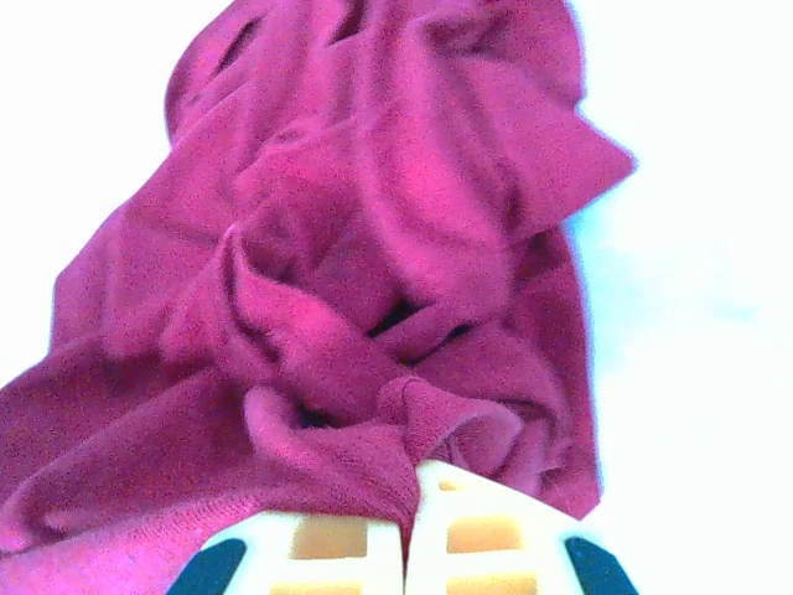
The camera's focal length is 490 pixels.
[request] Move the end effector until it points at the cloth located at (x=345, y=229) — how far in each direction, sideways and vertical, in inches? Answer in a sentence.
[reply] Shift it 1.0 inches left and 0.1 inches up.
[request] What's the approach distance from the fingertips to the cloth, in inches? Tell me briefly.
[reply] Roughly 6.2 inches.
